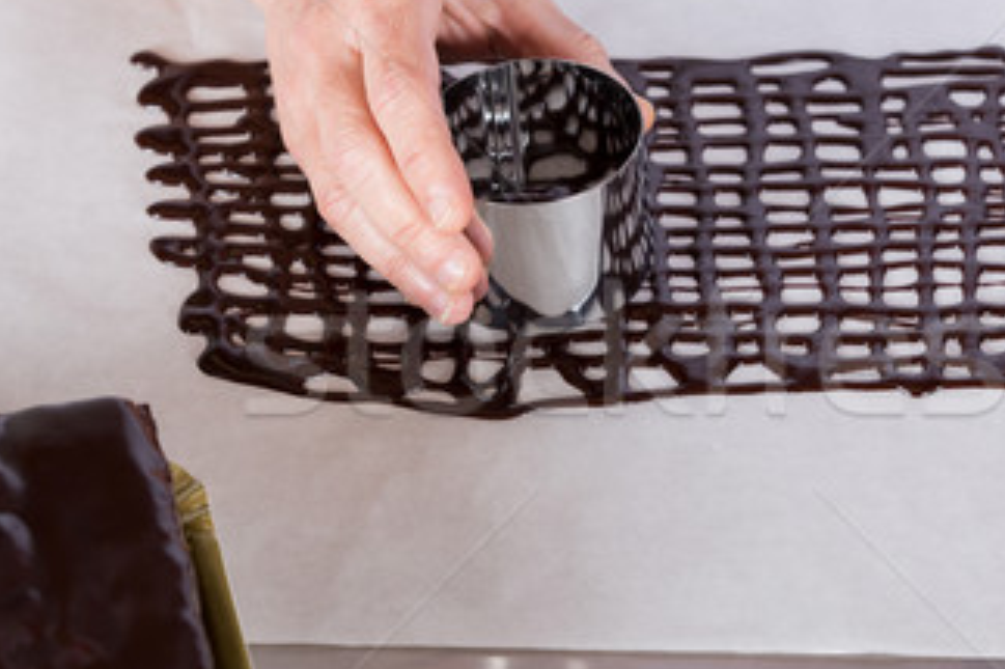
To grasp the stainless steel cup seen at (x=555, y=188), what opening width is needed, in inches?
The real width of the stainless steel cup seen at (x=555, y=188) is roughly 2.3 in.

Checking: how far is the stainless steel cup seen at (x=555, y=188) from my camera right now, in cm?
In camera coordinates, the stainless steel cup seen at (x=555, y=188) has a depth of 109.3 cm.

